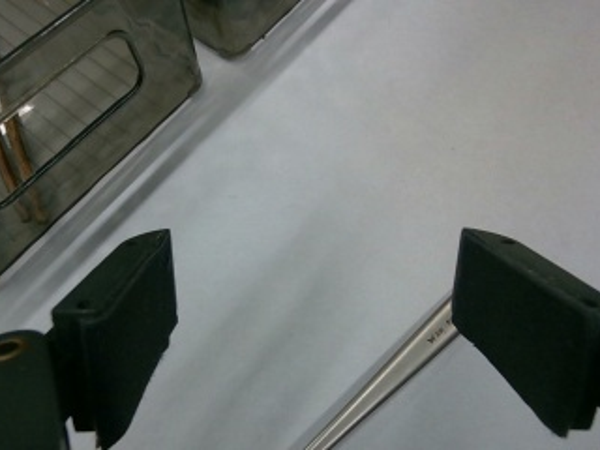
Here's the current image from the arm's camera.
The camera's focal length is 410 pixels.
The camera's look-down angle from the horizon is 69 deg.
